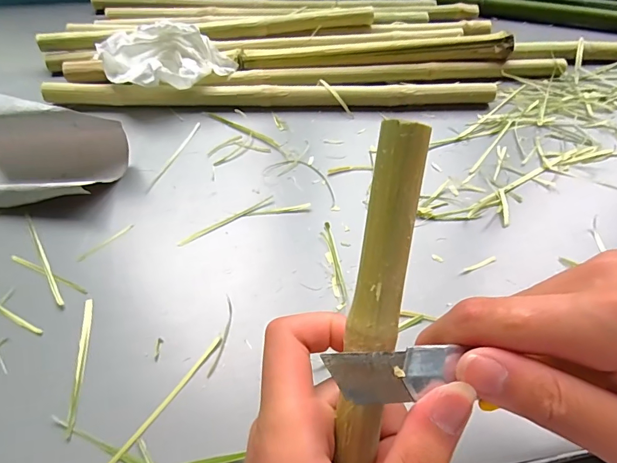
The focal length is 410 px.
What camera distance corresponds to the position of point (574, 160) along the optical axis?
373 millimetres

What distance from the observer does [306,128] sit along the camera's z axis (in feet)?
1.33

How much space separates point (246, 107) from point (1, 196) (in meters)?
0.23

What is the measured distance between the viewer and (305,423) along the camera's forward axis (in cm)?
14.3

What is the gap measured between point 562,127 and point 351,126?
20.6 cm

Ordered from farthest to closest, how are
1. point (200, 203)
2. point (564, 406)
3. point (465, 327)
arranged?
point (200, 203), point (465, 327), point (564, 406)

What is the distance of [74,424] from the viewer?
22.8cm

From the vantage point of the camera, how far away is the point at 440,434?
0.14 m

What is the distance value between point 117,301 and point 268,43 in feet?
1.10

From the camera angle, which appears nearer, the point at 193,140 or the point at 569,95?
the point at 193,140

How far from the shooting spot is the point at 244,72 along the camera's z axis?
444 millimetres

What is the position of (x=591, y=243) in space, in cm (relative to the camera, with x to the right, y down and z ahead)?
(21.4, 0.9, 31.2)

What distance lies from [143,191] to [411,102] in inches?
10.82

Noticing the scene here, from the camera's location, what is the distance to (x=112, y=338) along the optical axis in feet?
0.86

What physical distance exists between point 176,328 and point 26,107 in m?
0.22

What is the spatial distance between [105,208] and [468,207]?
0.969 ft

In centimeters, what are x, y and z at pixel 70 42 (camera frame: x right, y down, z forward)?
(-26.8, -21.2, 46.4)

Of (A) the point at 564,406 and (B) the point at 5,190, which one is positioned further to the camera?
(B) the point at 5,190

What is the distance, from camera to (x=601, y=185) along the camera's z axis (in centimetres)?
35.7

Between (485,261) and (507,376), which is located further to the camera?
(485,261)

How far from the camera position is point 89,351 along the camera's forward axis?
25.6 cm

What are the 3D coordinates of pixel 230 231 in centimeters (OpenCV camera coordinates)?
(-6.1, 0.0, 32.1)

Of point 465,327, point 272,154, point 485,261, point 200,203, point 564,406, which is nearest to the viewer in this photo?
point 564,406
